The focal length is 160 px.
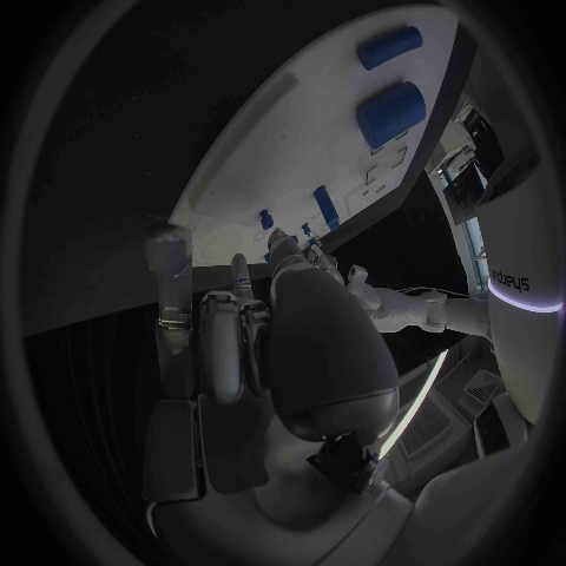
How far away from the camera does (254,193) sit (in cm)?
13.3

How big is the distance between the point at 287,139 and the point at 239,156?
0.114ft

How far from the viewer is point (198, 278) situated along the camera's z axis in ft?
0.939

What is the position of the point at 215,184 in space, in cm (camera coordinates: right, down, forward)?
(-4.6, -5.7, 10.2)

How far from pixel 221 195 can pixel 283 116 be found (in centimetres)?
6.7

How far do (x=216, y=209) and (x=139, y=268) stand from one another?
0.135 metres

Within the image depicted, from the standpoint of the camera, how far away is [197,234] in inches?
6.42

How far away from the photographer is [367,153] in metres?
0.156

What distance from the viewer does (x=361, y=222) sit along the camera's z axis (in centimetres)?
51.2

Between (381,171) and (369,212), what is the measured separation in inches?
12.11

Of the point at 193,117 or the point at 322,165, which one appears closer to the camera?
the point at 193,117

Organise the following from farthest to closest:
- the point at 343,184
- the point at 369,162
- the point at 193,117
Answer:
the point at 343,184 → the point at 369,162 → the point at 193,117

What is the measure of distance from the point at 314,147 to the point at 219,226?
0.122 metres

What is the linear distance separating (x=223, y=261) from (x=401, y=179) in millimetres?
423

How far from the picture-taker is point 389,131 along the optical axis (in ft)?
0.299

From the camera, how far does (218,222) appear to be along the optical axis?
0.543 feet

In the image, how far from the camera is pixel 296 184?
0.490 ft

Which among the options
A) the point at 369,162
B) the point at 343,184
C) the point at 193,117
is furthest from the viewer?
the point at 343,184

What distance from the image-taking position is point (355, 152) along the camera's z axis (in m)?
0.156

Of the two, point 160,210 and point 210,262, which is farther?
point 210,262

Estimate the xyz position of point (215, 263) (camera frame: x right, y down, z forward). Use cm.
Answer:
(-10.8, -2.5, 25.5)

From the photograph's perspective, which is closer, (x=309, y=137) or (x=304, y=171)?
(x=309, y=137)

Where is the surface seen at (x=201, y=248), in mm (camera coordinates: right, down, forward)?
(-103, -36, 193)
